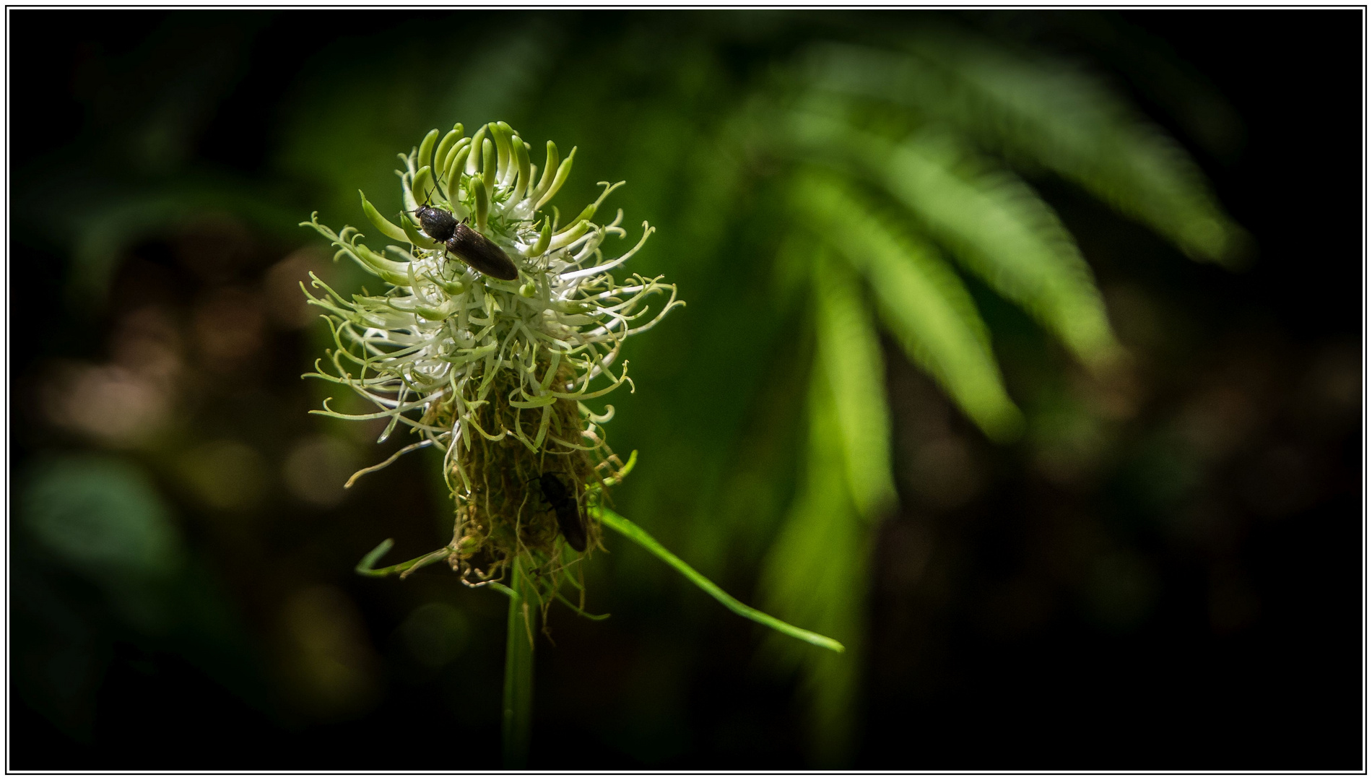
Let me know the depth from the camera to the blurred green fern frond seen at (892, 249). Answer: 15.7 cm
